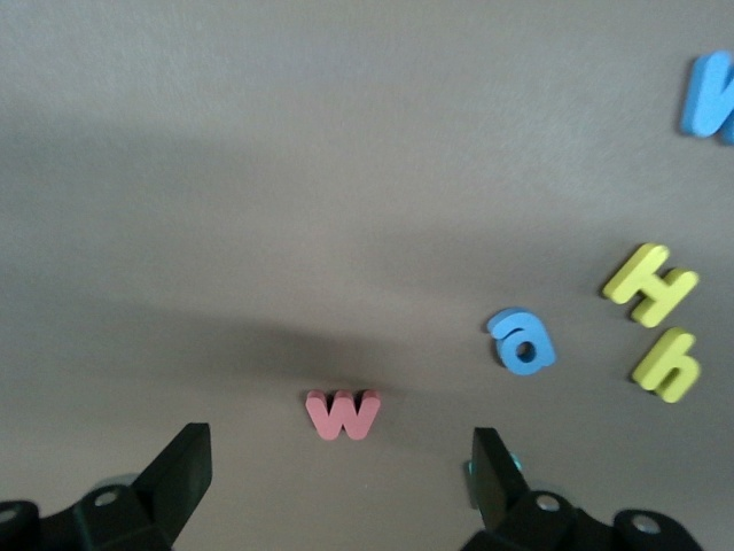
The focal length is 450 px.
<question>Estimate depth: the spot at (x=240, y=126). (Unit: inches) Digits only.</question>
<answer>7.4</answer>
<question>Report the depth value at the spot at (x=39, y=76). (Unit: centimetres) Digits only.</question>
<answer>18.0</answer>
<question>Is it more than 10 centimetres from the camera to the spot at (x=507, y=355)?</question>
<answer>yes</answer>
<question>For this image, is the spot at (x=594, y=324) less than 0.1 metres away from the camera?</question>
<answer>no</answer>
